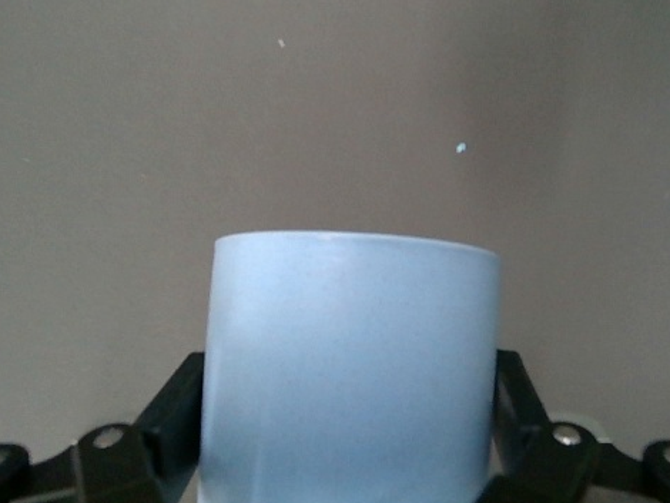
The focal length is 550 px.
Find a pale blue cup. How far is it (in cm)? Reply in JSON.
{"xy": [351, 364], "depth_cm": 10.8}
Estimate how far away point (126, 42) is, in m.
0.411
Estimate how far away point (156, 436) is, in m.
0.117
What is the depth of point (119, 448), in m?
0.107
